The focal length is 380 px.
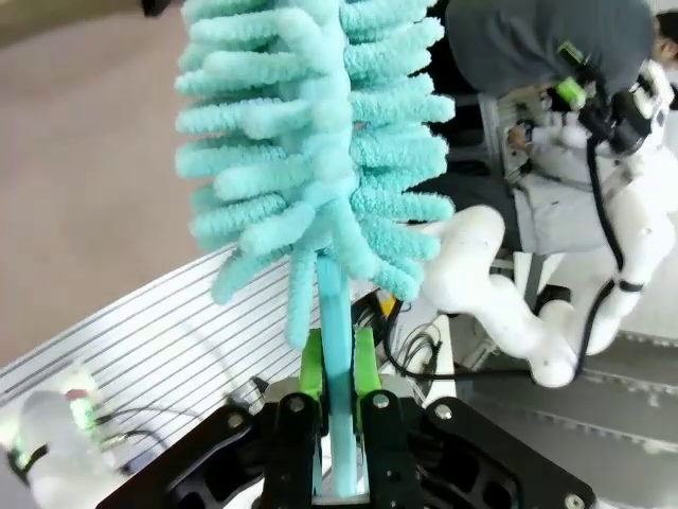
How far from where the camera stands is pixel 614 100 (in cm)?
42.0

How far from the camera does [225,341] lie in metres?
0.79

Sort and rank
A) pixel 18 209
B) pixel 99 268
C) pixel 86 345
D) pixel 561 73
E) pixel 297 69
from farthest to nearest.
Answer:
pixel 561 73 → pixel 86 345 → pixel 99 268 → pixel 18 209 → pixel 297 69

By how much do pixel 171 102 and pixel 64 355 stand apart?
47.8 cm

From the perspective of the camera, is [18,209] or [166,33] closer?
[18,209]

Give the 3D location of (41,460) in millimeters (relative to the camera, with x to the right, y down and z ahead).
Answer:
(-411, 277, 362)

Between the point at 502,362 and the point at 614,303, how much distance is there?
3.12 m

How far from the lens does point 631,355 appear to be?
2721 millimetres

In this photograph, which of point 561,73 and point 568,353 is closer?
point 568,353

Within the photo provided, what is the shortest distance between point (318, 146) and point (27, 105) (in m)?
0.53

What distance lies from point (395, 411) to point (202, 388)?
765mm

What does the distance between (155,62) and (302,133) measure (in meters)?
0.55

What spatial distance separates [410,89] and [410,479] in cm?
10.3

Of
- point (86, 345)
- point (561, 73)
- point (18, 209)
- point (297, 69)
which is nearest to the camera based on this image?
point (297, 69)

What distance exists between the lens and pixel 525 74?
112.7cm

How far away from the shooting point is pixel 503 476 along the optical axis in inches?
3.13

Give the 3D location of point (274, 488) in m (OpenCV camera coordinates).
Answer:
(-0.015, 0.053, 0.078)

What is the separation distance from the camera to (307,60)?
87 mm

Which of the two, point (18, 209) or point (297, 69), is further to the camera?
point (18, 209)

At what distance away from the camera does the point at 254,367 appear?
0.85 metres

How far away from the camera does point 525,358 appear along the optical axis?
0.79m

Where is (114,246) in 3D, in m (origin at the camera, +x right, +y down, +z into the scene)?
(-0.323, -0.020, 0.489)

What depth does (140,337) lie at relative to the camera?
2.159 feet
